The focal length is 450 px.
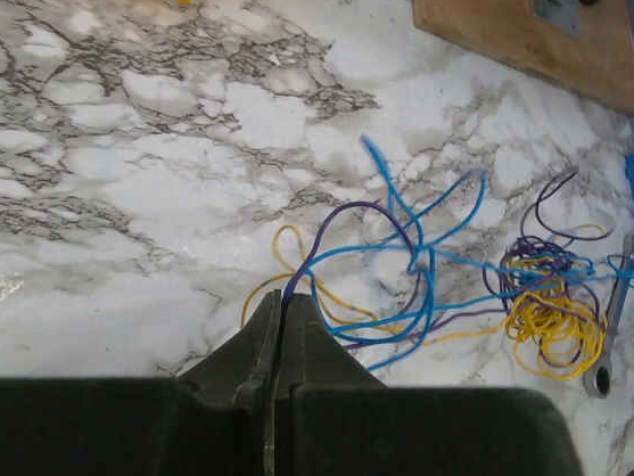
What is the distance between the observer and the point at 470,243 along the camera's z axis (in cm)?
37.7

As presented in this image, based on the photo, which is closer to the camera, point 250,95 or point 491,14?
point 250,95

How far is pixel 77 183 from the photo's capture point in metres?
0.213

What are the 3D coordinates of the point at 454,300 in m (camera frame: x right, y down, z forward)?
(0.109, 0.049, 0.355)

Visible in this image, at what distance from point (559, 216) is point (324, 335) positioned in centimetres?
44.8

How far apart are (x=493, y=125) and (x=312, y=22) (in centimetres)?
20.7

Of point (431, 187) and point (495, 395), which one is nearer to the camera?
point (495, 395)

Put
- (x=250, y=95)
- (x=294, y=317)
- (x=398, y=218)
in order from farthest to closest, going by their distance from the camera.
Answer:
1. (x=398, y=218)
2. (x=250, y=95)
3. (x=294, y=317)

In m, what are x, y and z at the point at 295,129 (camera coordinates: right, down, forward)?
(-0.014, -0.071, 0.292)

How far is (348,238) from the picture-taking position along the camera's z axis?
0.993 feet

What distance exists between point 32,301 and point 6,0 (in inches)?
5.57

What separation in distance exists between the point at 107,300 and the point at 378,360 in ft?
0.580

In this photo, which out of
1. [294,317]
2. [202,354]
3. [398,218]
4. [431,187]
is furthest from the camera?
[431,187]

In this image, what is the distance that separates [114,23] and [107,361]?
0.175 m

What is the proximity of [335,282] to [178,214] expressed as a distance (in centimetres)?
10.9

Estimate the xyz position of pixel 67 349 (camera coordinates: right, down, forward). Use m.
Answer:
(-0.114, 0.051, 0.199)

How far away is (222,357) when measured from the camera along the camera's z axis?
89 mm

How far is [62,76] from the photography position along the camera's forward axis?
21.6 cm

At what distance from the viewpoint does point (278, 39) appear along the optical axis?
0.296 m

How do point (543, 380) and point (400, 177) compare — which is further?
point (543, 380)

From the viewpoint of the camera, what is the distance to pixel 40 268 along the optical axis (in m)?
0.198

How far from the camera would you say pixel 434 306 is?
1.116 ft

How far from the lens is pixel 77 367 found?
20.0cm
